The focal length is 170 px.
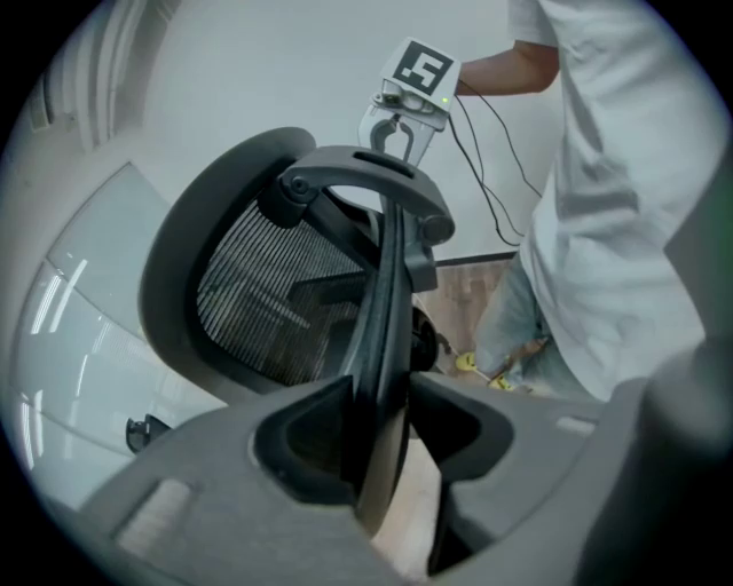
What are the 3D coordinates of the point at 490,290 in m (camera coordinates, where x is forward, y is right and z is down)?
(1.017, 0.778, -0.014)

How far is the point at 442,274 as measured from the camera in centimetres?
123.2

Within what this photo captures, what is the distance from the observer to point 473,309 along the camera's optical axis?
1003mm

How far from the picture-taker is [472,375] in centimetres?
80.2

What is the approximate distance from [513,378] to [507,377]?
0.095ft

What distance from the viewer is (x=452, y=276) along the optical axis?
1.186 meters

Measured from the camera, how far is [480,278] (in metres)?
1.090

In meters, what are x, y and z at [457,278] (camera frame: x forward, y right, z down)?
(1.161, 0.603, -0.098)

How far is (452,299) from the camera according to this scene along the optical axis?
3.595 ft

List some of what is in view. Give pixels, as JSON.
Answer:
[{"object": "backrest", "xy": [384, 333]}]

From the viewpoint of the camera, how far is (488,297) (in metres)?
1.001

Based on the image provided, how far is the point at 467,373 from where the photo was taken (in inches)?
32.27
